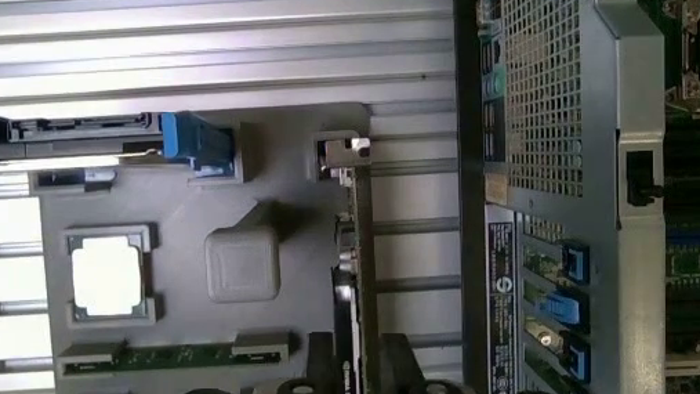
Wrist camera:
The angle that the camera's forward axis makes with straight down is 6 degrees.
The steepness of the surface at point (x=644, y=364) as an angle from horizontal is 2 degrees.
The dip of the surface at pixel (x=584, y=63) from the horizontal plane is 88 degrees.
